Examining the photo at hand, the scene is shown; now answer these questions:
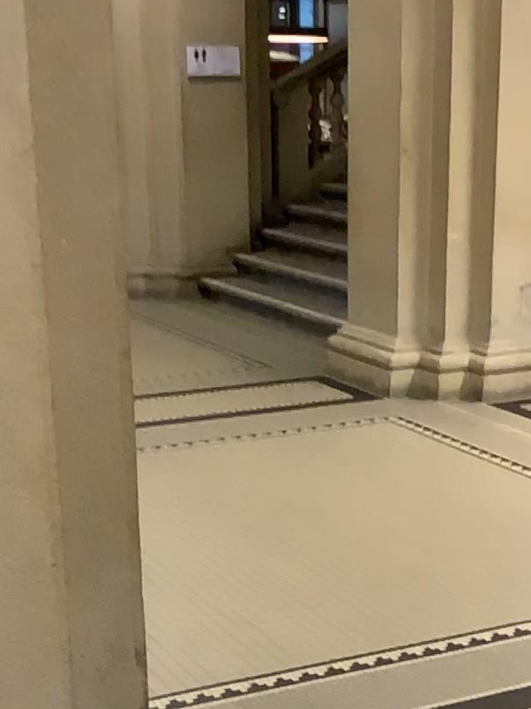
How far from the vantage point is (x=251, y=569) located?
181 inches

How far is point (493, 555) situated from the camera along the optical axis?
4685 mm

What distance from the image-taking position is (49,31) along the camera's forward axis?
2199 mm

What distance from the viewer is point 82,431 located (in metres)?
2.30

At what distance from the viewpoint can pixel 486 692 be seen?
3.64m

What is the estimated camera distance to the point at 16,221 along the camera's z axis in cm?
216

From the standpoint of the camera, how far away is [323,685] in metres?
3.67
